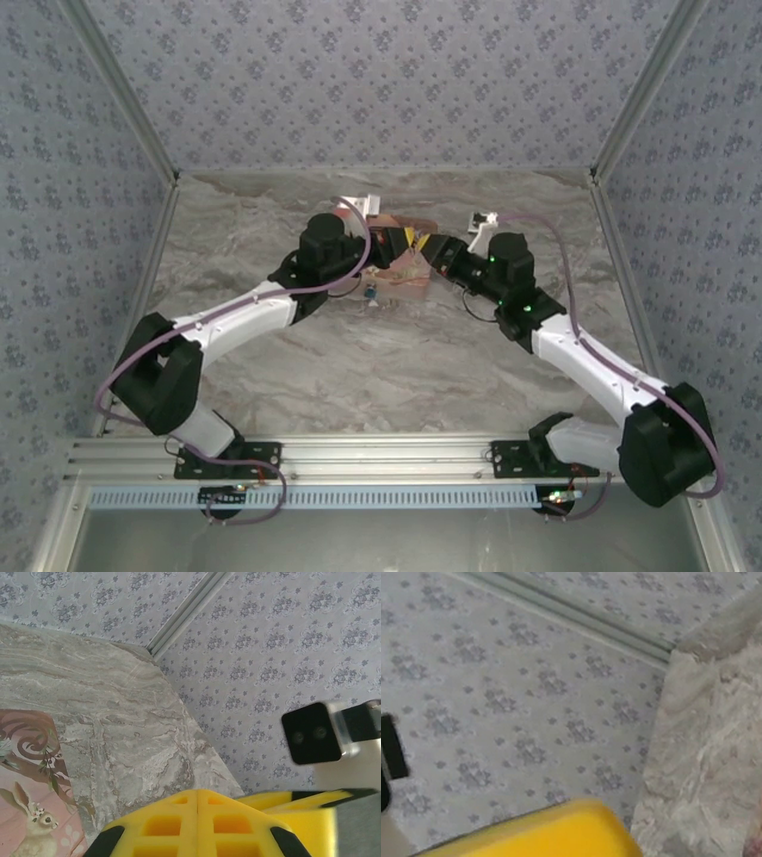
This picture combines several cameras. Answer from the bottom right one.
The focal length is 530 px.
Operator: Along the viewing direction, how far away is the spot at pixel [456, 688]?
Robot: I'd say 79 centimetres.
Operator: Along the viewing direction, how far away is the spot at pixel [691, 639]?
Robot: I'd say 79 centimetres.
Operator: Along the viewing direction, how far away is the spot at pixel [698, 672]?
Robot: I'd say 72 centimetres.
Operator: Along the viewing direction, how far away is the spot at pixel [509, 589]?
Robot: I'd say 84 centimetres.
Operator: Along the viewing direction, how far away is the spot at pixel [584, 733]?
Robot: I'd say 84 centimetres.
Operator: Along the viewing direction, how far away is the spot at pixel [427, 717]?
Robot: I'd say 77 centimetres.
